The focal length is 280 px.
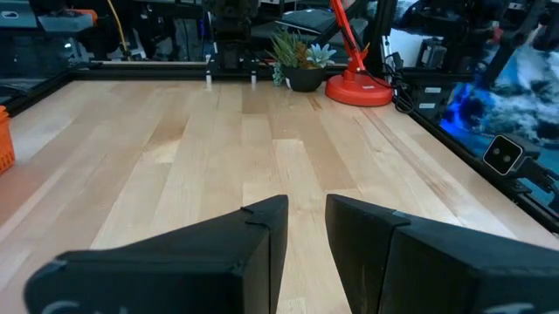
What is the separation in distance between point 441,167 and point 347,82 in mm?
284

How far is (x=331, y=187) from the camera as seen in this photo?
0.34 m

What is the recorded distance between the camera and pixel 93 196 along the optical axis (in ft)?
1.01

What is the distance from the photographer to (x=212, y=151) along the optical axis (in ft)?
1.31

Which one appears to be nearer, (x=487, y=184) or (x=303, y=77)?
(x=487, y=184)

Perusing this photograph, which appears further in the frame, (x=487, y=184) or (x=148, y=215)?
(x=487, y=184)

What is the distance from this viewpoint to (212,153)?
0.39 meters

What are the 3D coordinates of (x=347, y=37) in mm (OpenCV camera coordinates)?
(135, -257, 585)

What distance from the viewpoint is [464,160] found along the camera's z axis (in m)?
0.40

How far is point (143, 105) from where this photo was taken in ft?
1.72

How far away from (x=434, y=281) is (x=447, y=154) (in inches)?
16.65

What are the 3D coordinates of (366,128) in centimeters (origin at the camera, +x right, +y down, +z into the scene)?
(14.2, -5.4, 47.5)

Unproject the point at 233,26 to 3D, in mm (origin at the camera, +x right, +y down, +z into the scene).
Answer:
(-105, -290, 608)

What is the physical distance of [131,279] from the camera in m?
0.04

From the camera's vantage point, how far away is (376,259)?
0.226 ft

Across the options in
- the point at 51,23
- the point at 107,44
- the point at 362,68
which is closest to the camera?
the point at 362,68

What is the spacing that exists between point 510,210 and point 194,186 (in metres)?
0.36

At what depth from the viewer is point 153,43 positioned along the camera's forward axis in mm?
2616

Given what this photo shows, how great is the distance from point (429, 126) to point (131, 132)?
489 millimetres

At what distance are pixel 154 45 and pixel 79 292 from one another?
305.3 centimetres

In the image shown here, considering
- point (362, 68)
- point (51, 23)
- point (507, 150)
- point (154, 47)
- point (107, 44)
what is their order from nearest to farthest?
point (507, 150) → point (362, 68) → point (51, 23) → point (107, 44) → point (154, 47)

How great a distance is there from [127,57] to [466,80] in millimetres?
2372
